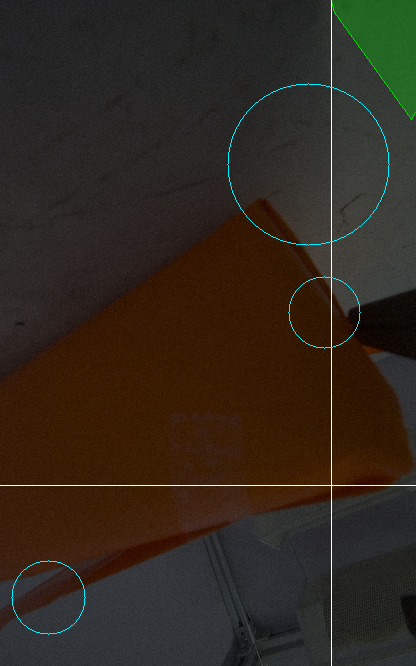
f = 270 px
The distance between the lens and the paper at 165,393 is 8.1 cm.
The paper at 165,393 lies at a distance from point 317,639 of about 59.7 cm.
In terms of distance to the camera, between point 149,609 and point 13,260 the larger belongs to point 149,609.
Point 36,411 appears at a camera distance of 9.4 cm.
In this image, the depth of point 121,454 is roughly 8.3 cm.
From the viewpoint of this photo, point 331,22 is 6.0 cm away.
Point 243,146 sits 7.7 cm from the camera.
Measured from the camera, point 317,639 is 42.4 cm away.
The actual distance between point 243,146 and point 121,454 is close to 9.8 cm.
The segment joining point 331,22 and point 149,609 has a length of 66.7 cm.
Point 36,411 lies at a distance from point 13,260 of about 5.1 cm.
